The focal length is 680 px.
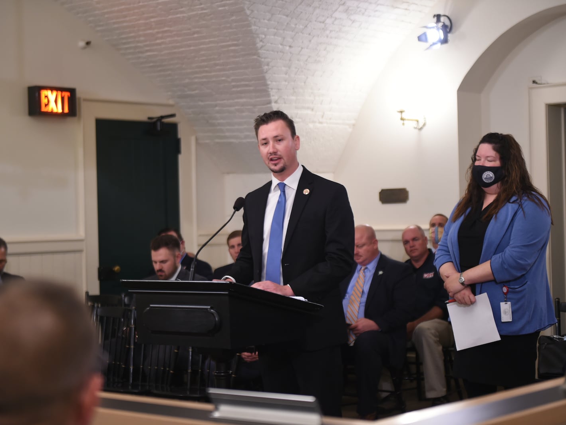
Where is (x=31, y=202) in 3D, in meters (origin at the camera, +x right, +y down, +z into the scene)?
(-2.17, -0.09, 5.86)

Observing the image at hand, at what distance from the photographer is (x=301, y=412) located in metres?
1.05

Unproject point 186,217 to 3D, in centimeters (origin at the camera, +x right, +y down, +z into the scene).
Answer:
(-97, 5, 686)

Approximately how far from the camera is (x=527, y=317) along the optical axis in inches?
95.5

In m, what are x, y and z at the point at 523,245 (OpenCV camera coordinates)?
(0.85, 0.12, 2.41)

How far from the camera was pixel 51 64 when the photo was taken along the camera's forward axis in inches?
235

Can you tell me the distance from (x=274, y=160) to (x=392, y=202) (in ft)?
13.5

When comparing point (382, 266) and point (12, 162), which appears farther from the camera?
point (12, 162)

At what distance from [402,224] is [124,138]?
2.74 m

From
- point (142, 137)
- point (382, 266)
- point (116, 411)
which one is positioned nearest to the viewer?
point (116, 411)

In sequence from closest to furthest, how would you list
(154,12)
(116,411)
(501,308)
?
(116,411)
(501,308)
(154,12)

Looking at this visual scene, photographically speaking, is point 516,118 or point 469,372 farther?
point 516,118

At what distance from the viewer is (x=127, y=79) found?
254 inches

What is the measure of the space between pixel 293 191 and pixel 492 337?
2.94ft

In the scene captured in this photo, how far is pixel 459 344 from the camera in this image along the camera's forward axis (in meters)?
2.52

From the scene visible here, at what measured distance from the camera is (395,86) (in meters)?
6.27

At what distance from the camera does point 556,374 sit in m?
3.11

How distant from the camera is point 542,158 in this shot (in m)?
5.61

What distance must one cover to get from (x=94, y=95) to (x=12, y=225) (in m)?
1.40

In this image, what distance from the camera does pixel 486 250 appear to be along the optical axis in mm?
2538

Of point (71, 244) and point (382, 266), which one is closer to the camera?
point (382, 266)

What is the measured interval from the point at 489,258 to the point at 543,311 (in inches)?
10.4

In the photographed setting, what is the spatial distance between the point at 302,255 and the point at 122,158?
14.9ft
